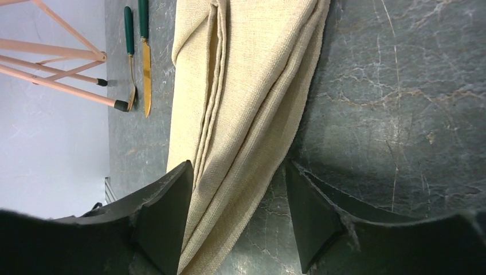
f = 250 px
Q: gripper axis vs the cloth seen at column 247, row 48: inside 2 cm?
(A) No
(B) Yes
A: (A) No
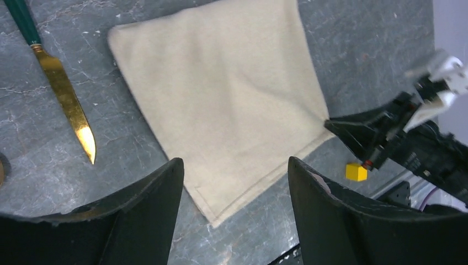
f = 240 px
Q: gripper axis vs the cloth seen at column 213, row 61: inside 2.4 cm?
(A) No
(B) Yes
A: (A) No
